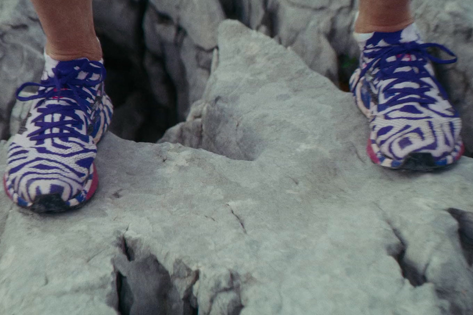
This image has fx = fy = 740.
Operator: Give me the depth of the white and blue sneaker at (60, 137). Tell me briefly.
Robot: The white and blue sneaker at (60, 137) sits 83.3 centimetres from the camera.
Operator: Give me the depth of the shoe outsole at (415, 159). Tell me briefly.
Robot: The shoe outsole at (415, 159) sits 80.7 centimetres from the camera.
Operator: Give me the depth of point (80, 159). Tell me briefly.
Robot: Point (80, 159) sits 82.0 centimetres from the camera.
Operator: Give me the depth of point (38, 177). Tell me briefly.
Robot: Point (38, 177) sits 79.3 centimetres from the camera.
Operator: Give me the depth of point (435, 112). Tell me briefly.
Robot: Point (435, 112) sits 83.2 centimetres from the camera.
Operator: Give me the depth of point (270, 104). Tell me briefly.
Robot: Point (270, 104) sits 96.8 centimetres from the camera.
